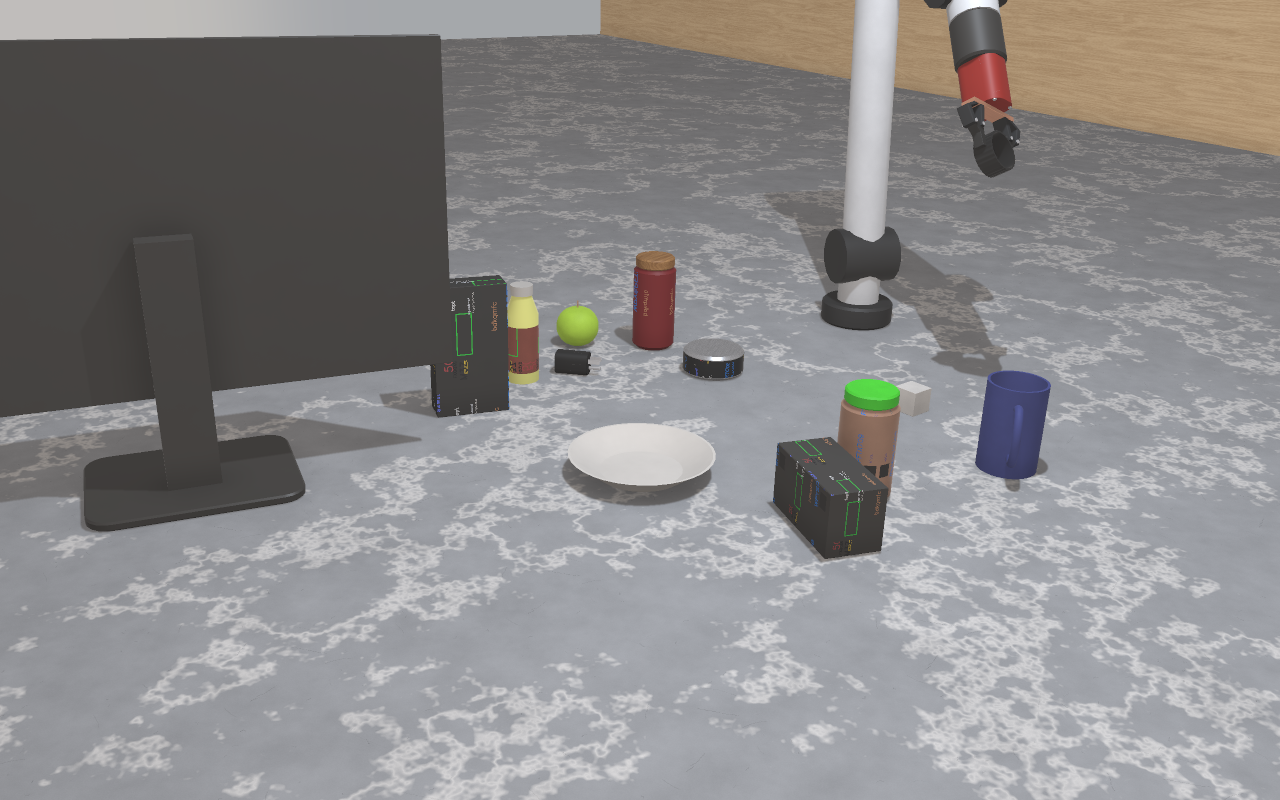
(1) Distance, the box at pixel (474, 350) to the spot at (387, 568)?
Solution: 1.3 feet.
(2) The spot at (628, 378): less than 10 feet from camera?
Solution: Yes.
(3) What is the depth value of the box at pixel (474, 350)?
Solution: 4.8 feet.
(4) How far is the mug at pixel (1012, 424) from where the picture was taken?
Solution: 4.4 feet.
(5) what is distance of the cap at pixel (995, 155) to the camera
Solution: 4.8 feet.
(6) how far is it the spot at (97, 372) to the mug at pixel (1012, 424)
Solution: 3.2 feet.
